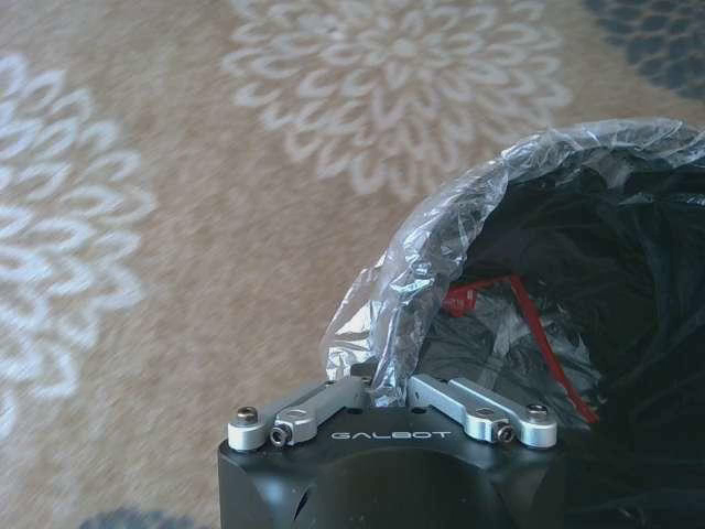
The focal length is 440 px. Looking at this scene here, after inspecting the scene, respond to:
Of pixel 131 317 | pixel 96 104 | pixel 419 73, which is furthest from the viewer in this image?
pixel 419 73

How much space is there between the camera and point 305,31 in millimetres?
550

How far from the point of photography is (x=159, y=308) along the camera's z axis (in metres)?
0.43

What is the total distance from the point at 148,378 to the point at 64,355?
8.1 centimetres

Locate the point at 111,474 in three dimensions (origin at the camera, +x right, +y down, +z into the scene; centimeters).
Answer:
(-21.3, 18.0, 38.0)

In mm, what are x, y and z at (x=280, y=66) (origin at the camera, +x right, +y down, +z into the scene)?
(-90, -250, 530)

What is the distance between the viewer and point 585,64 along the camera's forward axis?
59.0 cm

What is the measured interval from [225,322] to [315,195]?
6.61 inches

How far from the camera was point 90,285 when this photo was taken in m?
0.42

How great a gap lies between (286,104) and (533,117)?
312mm

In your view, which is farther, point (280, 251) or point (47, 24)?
point (47, 24)

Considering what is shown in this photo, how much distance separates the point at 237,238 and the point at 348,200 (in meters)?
0.13

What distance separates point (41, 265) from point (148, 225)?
106 mm

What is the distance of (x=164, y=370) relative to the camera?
411mm

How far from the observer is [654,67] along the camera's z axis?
0.60m

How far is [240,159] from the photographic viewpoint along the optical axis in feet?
1.59

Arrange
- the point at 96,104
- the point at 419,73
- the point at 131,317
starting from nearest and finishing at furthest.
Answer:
the point at 131,317, the point at 96,104, the point at 419,73

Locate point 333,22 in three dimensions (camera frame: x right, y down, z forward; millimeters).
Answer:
(-27, -322, 560)

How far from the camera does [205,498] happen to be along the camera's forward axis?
38.3cm

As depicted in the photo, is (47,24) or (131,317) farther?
(47,24)

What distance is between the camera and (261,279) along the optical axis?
44.9cm

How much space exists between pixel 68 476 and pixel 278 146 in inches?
14.96

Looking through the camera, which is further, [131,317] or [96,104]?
[96,104]
